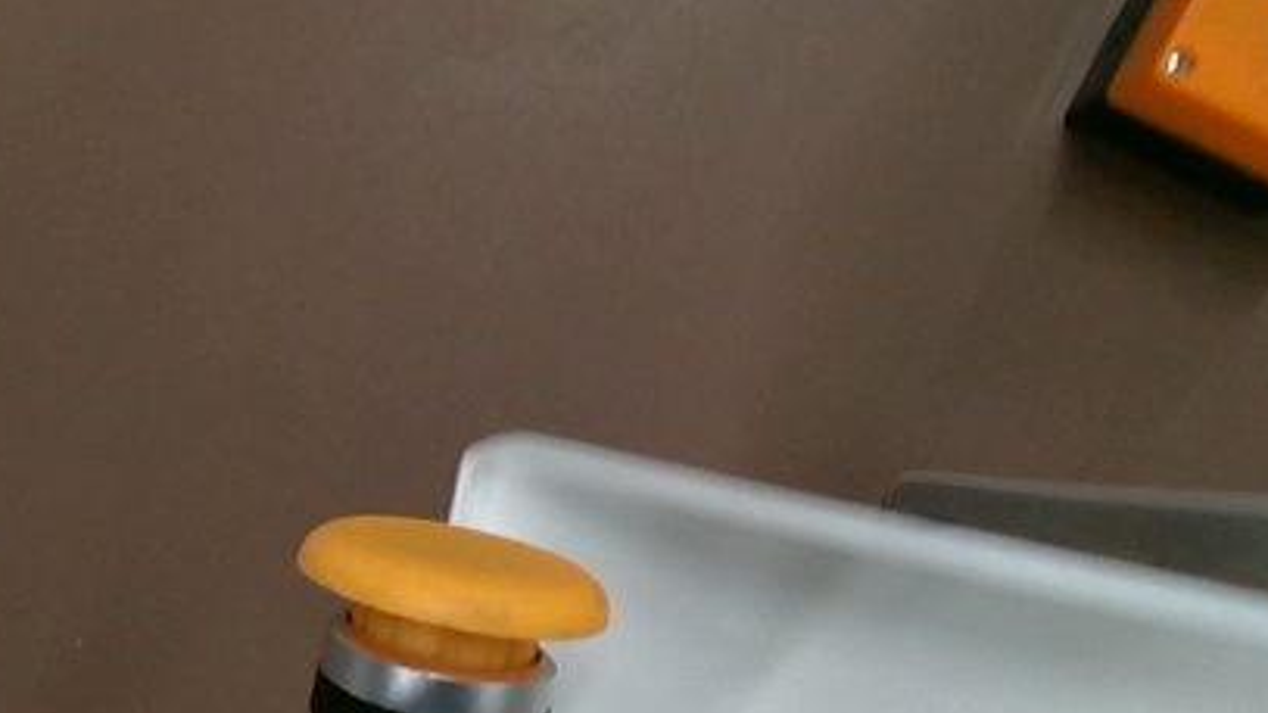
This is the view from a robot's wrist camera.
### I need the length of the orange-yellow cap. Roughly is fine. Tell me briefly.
37 mm, roughly.

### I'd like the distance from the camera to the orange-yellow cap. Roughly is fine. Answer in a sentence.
I'd say 140 mm.

